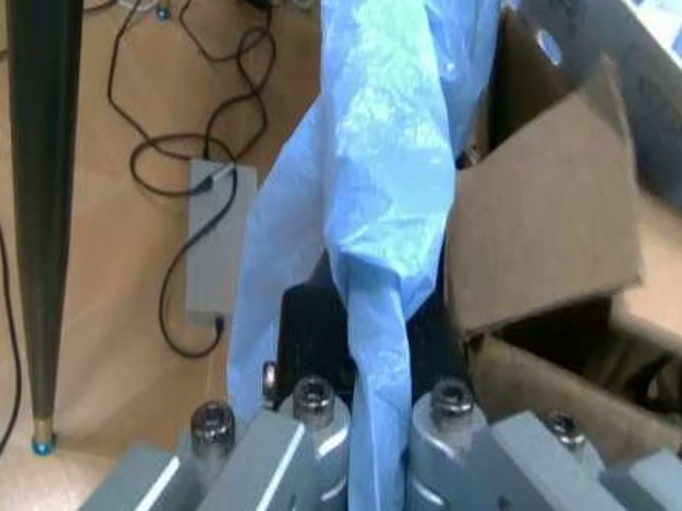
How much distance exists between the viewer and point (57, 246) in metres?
0.469

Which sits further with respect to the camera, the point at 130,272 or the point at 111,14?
the point at 111,14

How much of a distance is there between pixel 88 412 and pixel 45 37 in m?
0.559

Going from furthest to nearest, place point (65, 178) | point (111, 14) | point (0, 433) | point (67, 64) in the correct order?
point (111, 14) > point (0, 433) > point (65, 178) > point (67, 64)

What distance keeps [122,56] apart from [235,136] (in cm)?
27.1

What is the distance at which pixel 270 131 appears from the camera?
1112 mm

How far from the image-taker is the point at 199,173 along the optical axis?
95.3 centimetres

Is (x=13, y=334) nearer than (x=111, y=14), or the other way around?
(x=13, y=334)

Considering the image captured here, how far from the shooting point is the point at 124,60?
1044mm

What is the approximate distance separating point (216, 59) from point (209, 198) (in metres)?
0.324

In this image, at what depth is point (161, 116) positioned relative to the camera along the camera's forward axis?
102.5cm

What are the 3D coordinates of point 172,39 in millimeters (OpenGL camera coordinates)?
(-382, 364, -1113)

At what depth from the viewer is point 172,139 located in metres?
1.011

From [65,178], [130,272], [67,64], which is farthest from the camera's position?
[130,272]

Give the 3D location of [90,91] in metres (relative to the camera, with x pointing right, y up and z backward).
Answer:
(-0.508, 0.248, -0.987)

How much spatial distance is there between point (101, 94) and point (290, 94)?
415 millimetres

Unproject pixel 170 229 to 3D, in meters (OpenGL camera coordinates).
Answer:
(-0.324, 0.037, -0.932)

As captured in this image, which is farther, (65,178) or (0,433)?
(0,433)

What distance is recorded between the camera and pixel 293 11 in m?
1.293

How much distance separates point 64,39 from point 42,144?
8.1cm

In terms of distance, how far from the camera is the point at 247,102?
1123 mm

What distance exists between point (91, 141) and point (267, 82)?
1.330ft

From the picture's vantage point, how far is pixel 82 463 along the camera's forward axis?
0.734 metres
